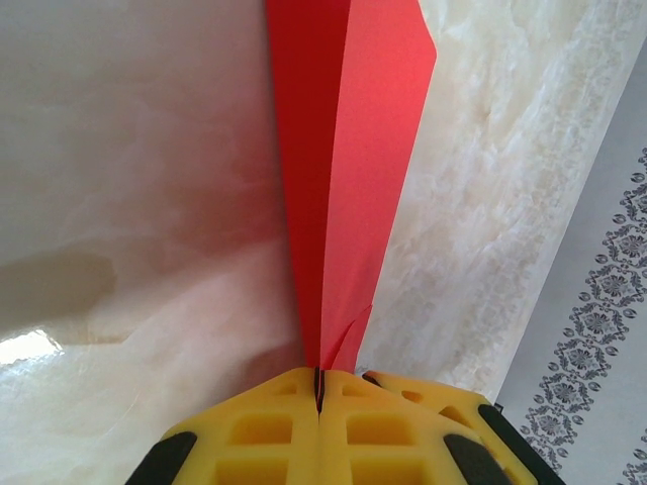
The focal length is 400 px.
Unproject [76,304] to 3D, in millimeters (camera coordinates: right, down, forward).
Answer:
(-56, 14, 91)

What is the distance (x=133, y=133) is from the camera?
8.7cm

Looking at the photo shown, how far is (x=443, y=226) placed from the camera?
0.226 metres

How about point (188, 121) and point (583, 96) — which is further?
point (583, 96)

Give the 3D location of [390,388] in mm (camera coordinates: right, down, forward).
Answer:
(25, 47, 132)

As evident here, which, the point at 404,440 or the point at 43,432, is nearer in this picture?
the point at 404,440

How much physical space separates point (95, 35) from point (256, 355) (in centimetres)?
10.8

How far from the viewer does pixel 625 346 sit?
54.4 cm

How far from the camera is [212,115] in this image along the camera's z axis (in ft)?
0.327

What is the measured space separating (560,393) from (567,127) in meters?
0.438

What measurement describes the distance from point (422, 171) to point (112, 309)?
0.469ft

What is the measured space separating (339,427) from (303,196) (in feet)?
0.244

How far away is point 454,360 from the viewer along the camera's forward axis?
1.120 ft

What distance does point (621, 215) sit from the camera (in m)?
0.544

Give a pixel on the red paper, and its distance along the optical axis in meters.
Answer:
(344, 153), 0.129 meters

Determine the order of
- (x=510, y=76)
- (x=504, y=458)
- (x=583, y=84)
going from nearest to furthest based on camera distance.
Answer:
1. (x=504, y=458)
2. (x=510, y=76)
3. (x=583, y=84)

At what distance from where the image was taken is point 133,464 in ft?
0.396

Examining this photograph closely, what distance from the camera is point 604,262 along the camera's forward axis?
1.828 feet
